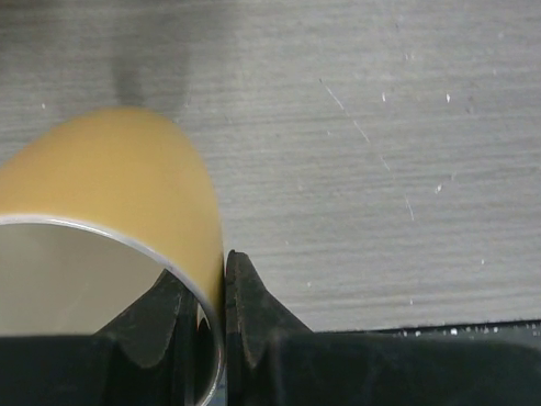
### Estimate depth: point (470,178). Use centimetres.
29.0 cm

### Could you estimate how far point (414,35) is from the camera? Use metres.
0.239 m

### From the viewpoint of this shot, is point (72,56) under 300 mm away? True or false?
true

